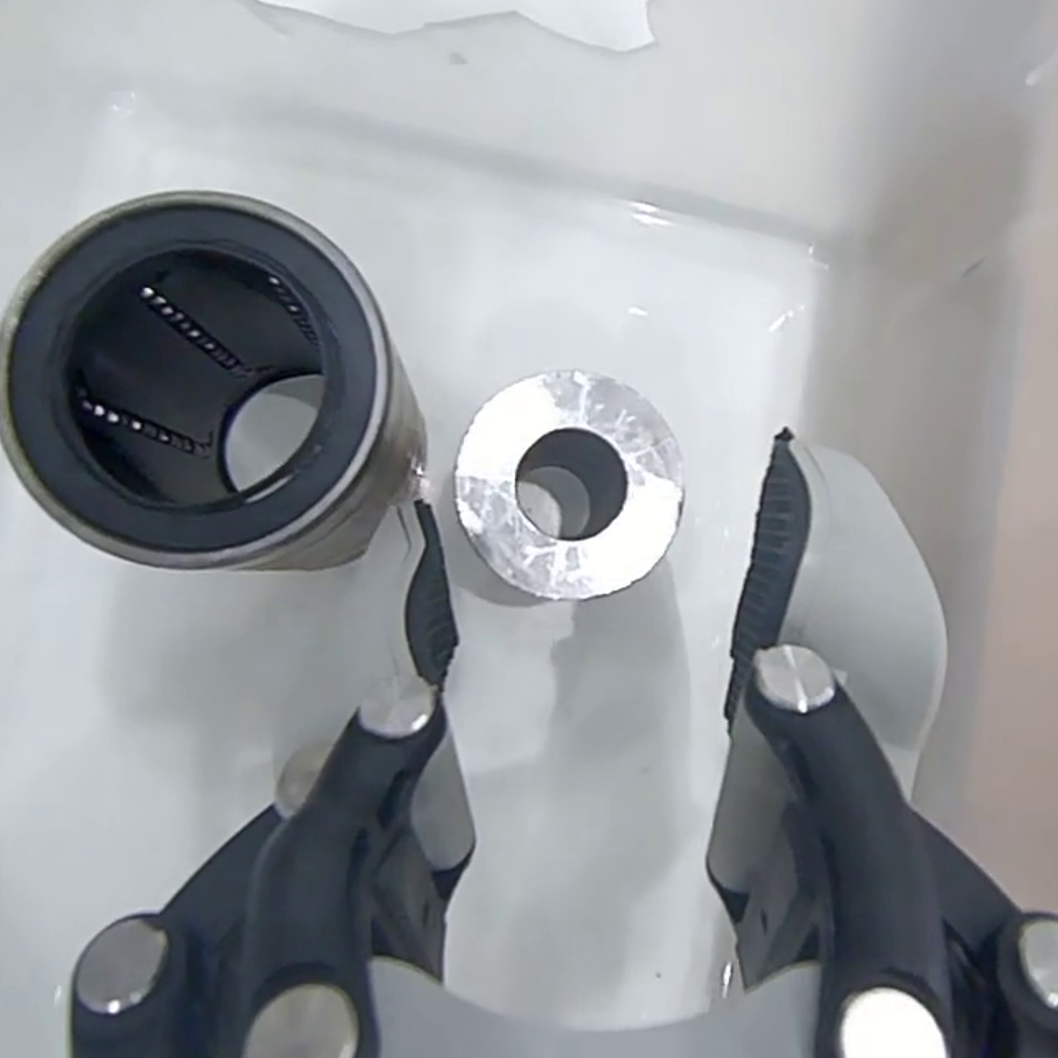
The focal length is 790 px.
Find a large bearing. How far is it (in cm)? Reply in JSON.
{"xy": [349, 458], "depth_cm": 10.6}
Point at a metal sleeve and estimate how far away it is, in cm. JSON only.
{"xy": [637, 532], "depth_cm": 13.2}
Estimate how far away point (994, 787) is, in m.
0.11
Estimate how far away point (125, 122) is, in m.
0.17
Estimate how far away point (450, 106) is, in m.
0.17
